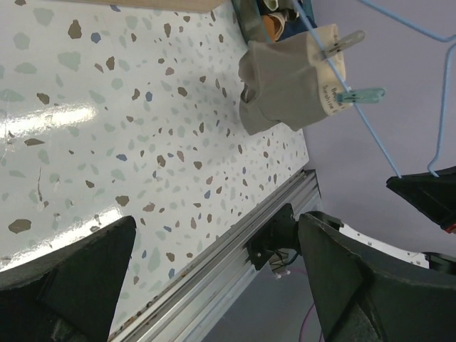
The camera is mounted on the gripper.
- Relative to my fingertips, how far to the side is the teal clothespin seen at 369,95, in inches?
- Right by 6.9 in.
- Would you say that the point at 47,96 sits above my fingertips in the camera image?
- Yes.
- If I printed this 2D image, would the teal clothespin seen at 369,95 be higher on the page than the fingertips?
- Yes.
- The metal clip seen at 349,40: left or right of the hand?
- Right.
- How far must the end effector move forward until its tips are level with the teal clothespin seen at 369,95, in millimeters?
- 210 mm.
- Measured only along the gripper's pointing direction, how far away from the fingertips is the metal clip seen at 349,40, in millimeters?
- 247 mm.
